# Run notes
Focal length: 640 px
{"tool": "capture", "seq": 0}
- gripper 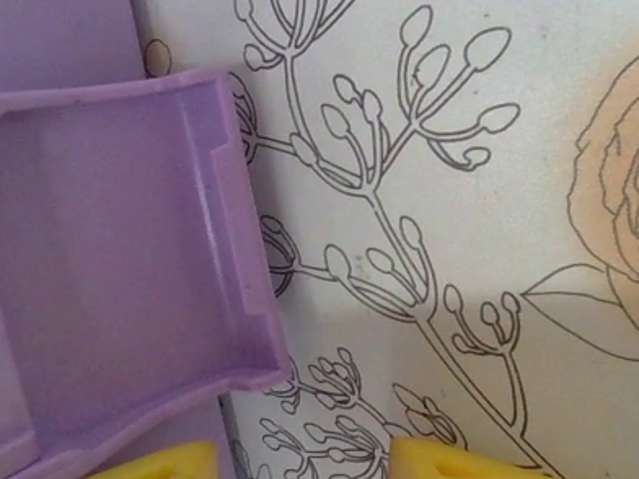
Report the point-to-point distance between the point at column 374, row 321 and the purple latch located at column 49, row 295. 4.6 cm
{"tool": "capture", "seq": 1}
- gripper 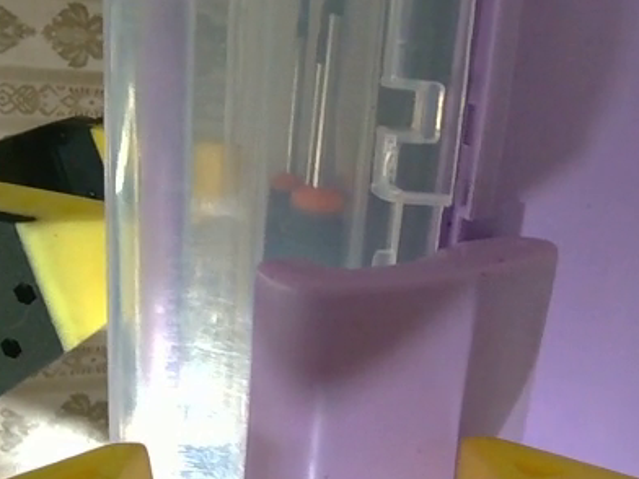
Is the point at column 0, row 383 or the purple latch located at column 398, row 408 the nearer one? the purple latch located at column 398, row 408
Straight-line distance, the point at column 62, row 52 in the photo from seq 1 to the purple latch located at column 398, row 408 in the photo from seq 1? 67.3 cm
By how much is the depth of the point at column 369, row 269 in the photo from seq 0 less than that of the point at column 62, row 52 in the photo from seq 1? 56.4 cm
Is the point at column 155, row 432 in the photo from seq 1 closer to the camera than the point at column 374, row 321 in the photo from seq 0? no
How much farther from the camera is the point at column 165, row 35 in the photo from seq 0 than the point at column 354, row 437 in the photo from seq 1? 2.0 cm
